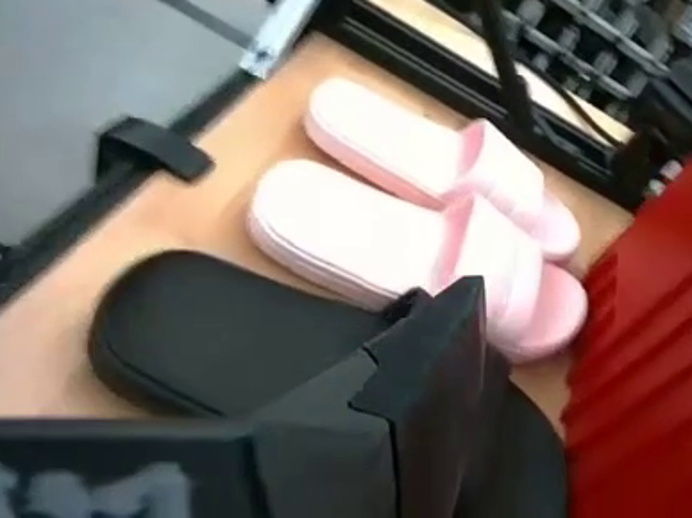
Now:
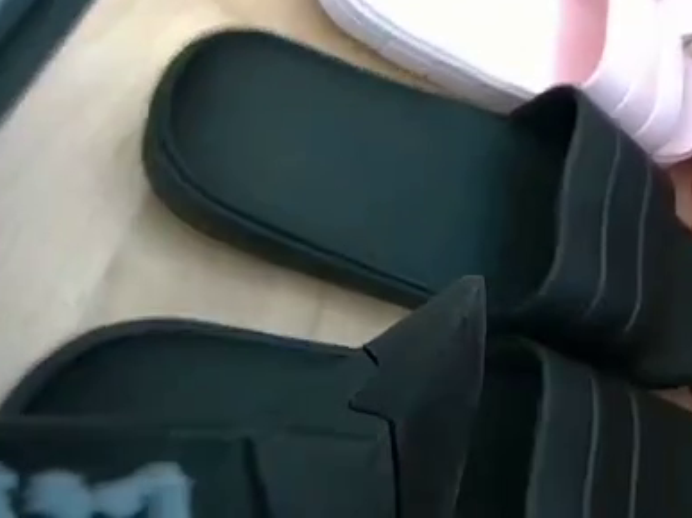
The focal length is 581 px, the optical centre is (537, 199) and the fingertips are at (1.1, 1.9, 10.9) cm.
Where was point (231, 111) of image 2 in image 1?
[156, 305]
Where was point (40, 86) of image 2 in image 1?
[30, 289]
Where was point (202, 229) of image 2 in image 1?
[118, 393]
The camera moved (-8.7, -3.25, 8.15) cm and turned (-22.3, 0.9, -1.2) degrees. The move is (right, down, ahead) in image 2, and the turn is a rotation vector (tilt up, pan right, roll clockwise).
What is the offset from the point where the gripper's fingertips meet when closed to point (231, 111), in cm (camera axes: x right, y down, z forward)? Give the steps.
In image 1: (156, 305)
Lens distortion: small
Corrected for the turn = (156, 305) rotated by (22.3, -0.9, 1.2) degrees = (140, 67)
Disparity in x = 140 - 231 = -91 px
Pixels from centre = 140 - 537 = -397 px
Depth = (focal length * move right - pixels from centre * move ahead) / disparity = (581 * (-8.7) - (-397) * 8.15) / (-91) = (-5054.7 - (-3235.55)) / (-91) = -1819.15 / (-91) = 20.0 cm
Right of the camera = (x - centre x) * depth / focal length = (231 - 537) * 20.0 / 581 = -10.5 cm
Down from the camera = (y - centre y) * depth / focal length = (111 - 199) * 20.0 / 581 = -3.0 cm
Offset = (right, down, depth) - fingertips = (-10.5, -3.0, 20.0) - (1.1, 1.9, 10.9) = (-11.6, -4.9, 9.1) cm
Between the fingers? no
